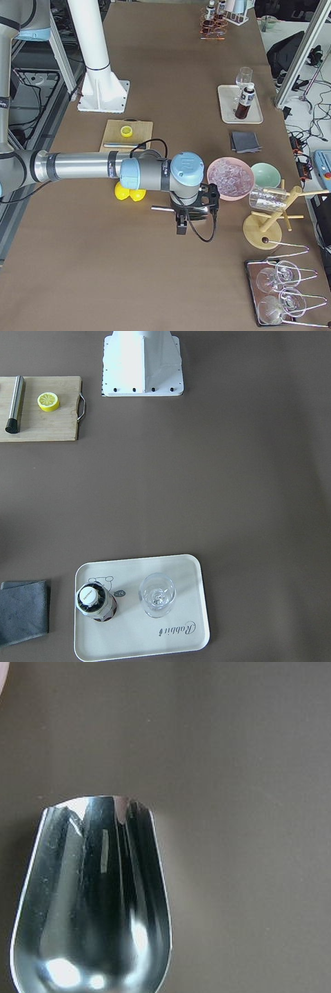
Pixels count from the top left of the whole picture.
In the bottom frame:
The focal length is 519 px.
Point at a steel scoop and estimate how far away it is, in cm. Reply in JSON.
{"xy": [91, 932], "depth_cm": 32.5}
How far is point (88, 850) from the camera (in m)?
0.334
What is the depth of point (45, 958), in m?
0.321
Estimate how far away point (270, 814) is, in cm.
34.8
